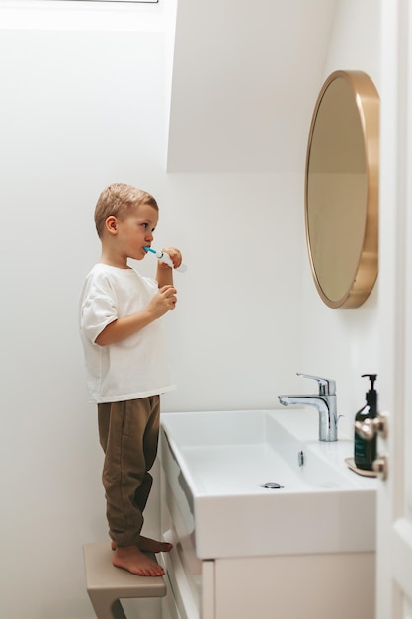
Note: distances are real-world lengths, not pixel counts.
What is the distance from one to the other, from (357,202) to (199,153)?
0.71m

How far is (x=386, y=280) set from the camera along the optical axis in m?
1.22

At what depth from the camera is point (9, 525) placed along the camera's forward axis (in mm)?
2465

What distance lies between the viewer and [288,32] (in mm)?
2148

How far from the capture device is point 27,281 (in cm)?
244

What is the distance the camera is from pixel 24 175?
243 centimetres

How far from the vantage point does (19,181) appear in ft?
7.97

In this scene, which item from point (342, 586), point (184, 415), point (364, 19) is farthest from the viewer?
point (184, 415)

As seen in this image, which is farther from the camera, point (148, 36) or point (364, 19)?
point (148, 36)

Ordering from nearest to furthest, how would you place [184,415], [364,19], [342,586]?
[342,586] → [364,19] → [184,415]

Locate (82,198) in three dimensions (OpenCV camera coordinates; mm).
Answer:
(-387, -348, 2453)

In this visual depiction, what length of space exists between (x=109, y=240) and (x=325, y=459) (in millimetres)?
847

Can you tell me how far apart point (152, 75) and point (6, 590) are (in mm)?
1684

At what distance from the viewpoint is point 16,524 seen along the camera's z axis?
2.46 metres

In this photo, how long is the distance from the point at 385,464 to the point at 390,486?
3 cm

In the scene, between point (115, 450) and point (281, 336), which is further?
point (281, 336)

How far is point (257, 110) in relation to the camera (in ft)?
7.62

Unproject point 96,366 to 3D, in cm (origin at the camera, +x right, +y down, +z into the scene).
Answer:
(-30, 16, 214)

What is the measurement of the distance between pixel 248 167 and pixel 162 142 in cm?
28

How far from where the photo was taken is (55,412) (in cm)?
247

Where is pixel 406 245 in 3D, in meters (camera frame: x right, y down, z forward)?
(0.30, -0.09, 1.15)

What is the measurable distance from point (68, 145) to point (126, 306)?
0.63m
